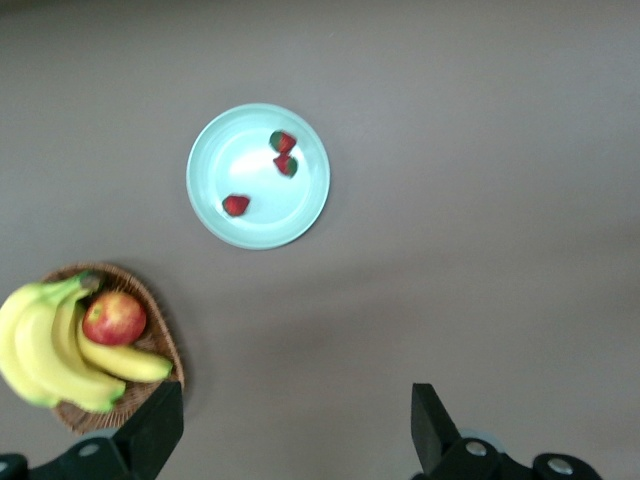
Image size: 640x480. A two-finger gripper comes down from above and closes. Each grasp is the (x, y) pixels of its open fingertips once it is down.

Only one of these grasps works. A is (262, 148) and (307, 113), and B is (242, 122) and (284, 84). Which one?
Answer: A

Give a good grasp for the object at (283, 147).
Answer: [[264, 165], [288, 106]]

